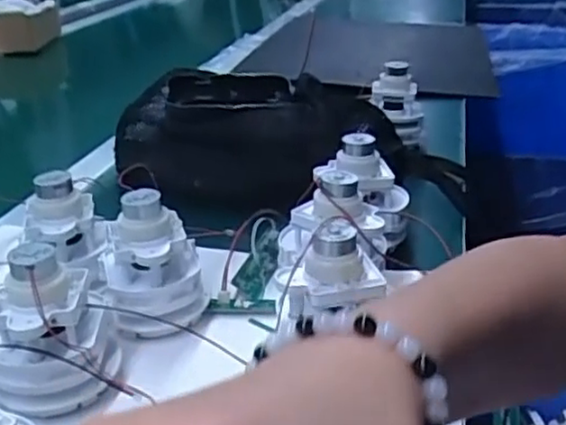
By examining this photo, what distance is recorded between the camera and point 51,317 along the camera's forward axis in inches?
13.34

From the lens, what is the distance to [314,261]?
1.177 feet

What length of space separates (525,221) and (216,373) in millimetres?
1728

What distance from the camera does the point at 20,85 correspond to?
1.267 metres

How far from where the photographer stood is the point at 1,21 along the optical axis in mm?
1122

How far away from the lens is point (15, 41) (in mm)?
1185

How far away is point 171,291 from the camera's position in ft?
1.331

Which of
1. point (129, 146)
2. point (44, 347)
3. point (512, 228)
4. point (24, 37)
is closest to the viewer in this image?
point (44, 347)

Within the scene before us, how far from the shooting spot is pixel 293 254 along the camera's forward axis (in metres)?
0.436

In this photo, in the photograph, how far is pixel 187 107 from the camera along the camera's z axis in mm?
549

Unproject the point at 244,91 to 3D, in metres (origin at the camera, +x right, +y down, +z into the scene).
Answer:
(-0.034, -0.106, 0.587)

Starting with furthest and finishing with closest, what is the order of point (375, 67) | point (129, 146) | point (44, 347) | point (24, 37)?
point (24, 37), point (375, 67), point (129, 146), point (44, 347)

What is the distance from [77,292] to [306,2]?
65.25 inches

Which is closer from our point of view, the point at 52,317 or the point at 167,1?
the point at 52,317

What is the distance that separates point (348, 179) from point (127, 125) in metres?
0.287

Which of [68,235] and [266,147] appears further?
[266,147]

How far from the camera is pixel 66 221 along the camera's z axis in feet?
1.412

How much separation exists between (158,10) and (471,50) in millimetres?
1518

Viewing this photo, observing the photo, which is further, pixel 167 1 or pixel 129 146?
pixel 167 1

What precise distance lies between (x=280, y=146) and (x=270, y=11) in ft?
4.384

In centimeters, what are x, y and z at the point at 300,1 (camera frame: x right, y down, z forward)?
(4.9, -59.3, 186.9)

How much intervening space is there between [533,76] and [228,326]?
178.3 cm

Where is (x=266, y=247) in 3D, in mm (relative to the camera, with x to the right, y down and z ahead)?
(-13, 26, 498)
